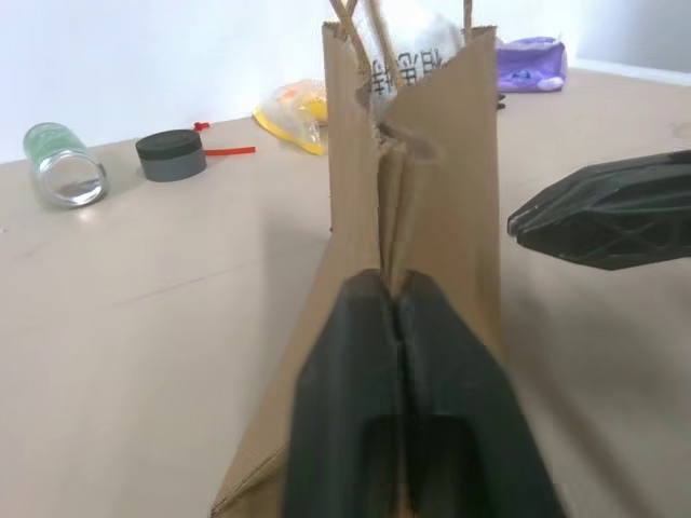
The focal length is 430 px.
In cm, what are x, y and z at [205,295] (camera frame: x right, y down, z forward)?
(-8.7, 2.1, 26.4)

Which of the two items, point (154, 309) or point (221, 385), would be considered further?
point (154, 309)

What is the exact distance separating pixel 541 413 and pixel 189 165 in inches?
15.54

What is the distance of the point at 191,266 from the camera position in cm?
29.3

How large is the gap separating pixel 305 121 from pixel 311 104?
0.02m

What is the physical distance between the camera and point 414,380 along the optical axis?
6.4cm

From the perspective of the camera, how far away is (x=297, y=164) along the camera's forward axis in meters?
0.45

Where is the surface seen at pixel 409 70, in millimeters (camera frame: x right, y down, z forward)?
(22, -66, 146)

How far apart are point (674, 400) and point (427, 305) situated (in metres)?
0.17

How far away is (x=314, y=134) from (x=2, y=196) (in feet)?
1.07

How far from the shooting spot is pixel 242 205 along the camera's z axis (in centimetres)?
37.3

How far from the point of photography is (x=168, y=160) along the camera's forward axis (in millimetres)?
429

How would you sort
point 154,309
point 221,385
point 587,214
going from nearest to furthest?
point 587,214
point 221,385
point 154,309

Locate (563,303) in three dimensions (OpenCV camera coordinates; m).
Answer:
(0.121, 0.024, 0.235)

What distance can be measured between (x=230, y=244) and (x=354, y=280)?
0.25 meters

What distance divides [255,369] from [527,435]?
0.17 meters

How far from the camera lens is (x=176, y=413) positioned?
18.8 cm

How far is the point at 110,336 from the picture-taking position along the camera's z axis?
0.775ft

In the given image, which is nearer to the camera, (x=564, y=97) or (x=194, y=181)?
(x=194, y=181)

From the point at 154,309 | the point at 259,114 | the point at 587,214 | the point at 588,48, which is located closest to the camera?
the point at 587,214

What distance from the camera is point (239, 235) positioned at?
1.071 feet

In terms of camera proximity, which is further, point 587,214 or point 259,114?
point 259,114

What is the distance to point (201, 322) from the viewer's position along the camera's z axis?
9.54 inches
